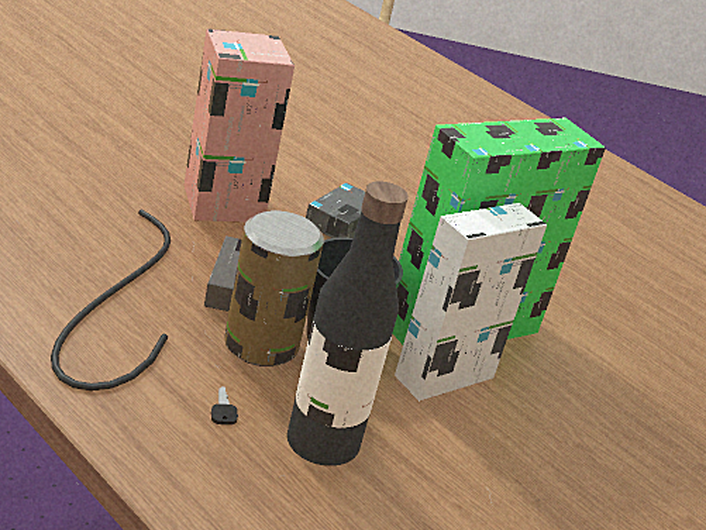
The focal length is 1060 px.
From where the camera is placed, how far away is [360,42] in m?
1.630

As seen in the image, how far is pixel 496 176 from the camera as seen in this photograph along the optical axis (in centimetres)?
88.8

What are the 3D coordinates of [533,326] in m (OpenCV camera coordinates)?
(0.178, 0.061, 1.039)

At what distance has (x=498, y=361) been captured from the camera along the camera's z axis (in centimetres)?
96.0

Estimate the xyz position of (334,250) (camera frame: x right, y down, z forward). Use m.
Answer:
(-0.016, -0.013, 0.964)

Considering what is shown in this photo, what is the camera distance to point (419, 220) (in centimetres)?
93.8

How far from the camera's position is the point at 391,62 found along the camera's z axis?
1.588m

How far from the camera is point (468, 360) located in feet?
3.051

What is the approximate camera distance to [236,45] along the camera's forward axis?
1.034 metres

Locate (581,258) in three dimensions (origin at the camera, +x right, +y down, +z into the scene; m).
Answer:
(0.262, -0.007, 1.199)

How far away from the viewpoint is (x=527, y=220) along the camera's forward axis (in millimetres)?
881

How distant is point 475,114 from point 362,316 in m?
0.790

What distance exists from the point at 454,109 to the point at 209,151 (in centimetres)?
53.2

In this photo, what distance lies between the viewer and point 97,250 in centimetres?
101.6

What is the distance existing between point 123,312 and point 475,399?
0.320 metres

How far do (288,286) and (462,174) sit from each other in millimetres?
172
